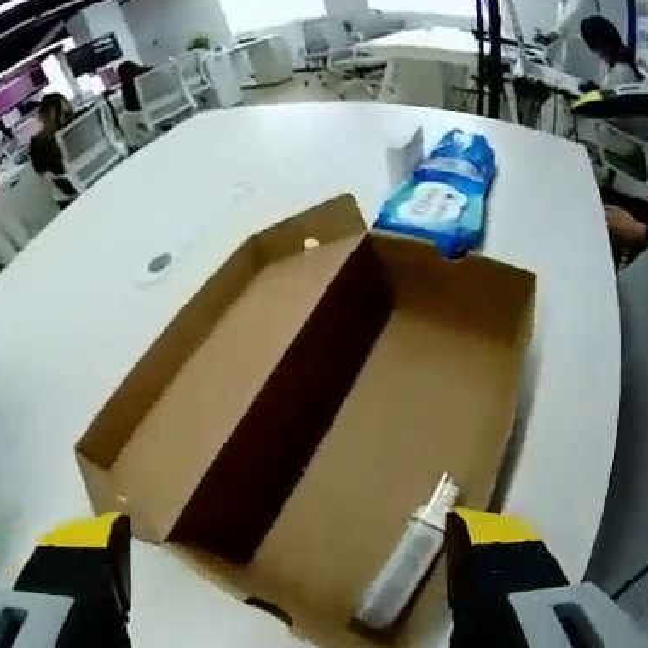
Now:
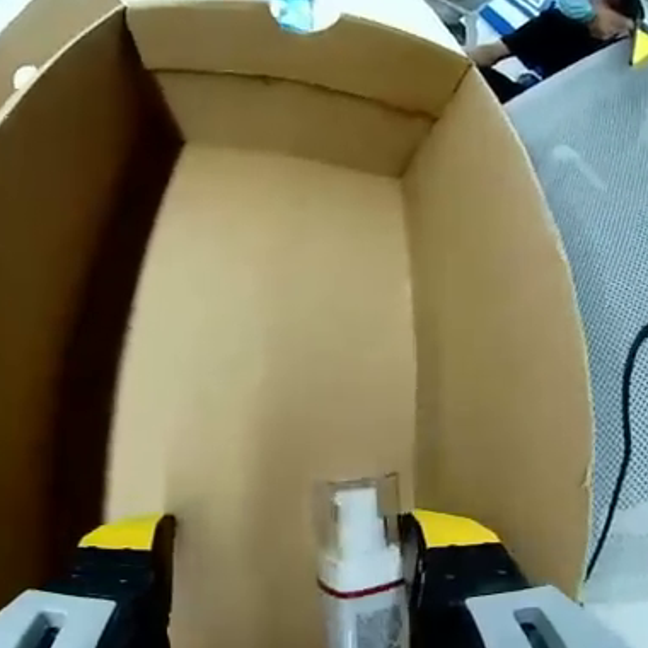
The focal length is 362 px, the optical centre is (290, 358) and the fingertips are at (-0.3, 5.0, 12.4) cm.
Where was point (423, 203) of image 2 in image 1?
[513, 365]
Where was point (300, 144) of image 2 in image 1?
[457, 315]
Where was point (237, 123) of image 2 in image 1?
[425, 296]
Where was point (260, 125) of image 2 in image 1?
[436, 300]
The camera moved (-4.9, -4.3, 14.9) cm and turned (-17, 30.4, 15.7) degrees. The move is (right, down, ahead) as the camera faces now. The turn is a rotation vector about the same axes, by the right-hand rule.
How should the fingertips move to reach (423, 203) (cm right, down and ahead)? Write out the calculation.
Match in image 1: (513, 365)
Lens distortion: too large to triangulate
Depth by eye ~ 15.8 cm
Right of the camera ~ 6.6 cm
Down from the camera ~ -7.6 cm
From the fingertips = (right, down, depth) - fingertips = (6.6, -7.6, 15.8) - (-0.3, 5.0, 12.4) = (6.9, -12.6, 3.4) cm
Is that point where the fingertips would close? no
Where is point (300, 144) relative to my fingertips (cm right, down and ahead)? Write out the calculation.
Match in image 1: (457, 315)
Lens distortion: too large to triangulate
Depth by eye ~ 16.6 cm
Right of the camera ~ 0.5 cm
Down from the camera ~ -11.3 cm
From the fingertips = (right, down, depth) - fingertips = (0.5, -11.3, 16.6) - (-0.3, 5.0, 12.4) = (0.8, -16.3, 4.2) cm
Is that point where the fingertips would close? no
